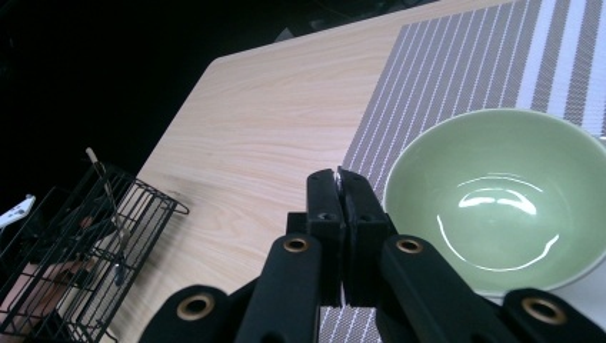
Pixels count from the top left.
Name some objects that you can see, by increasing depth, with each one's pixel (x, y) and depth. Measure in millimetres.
1. green bowl: [512, 199], 221 mm
2. striped placemat: [548, 56], 276 mm

